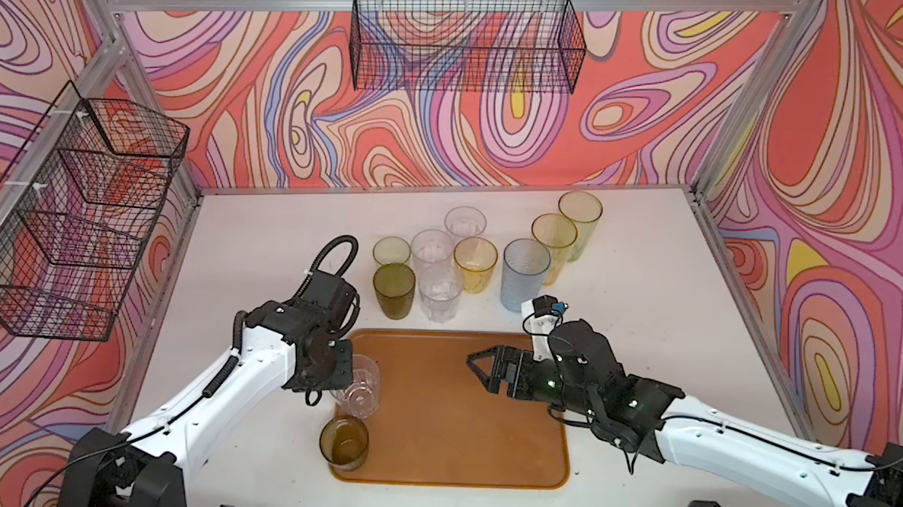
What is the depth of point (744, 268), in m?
1.128
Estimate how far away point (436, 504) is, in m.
0.817
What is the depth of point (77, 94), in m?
0.817
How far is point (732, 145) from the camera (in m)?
1.155
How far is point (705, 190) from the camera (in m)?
1.249
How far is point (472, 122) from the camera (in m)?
1.139
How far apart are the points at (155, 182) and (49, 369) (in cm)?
32.6
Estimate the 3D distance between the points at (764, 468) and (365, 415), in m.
0.580
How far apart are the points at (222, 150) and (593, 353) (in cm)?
91.8
